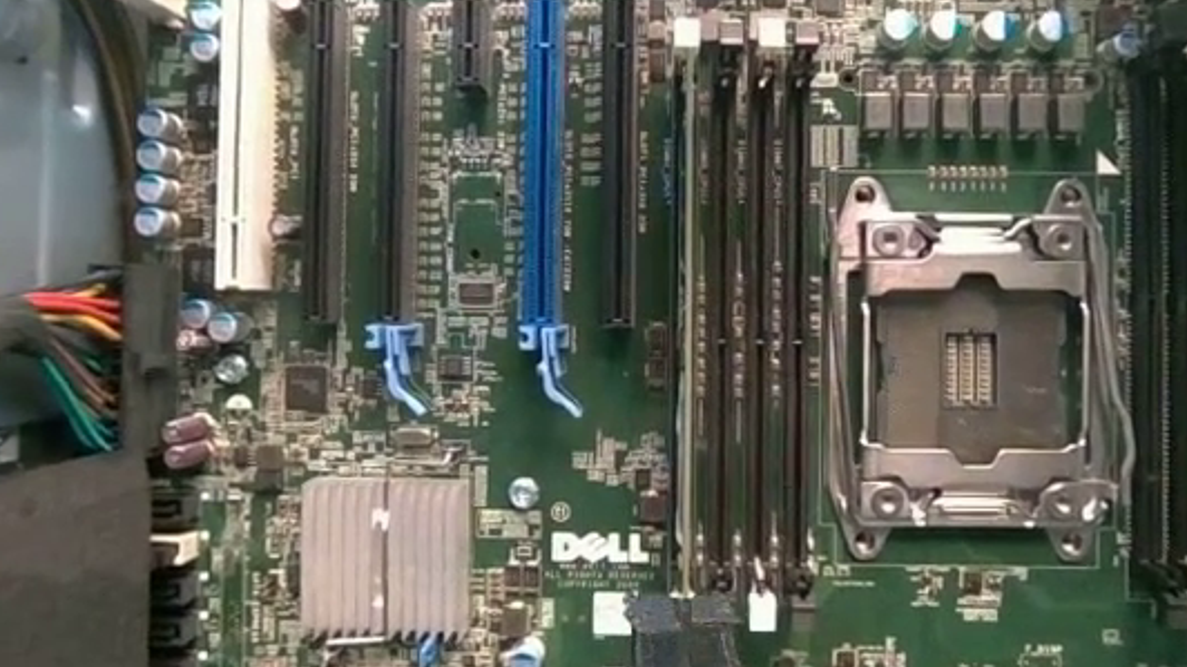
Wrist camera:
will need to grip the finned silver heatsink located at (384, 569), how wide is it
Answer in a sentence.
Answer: The real-world width of the finned silver heatsink located at (384, 569) is close to 0.044 meters.
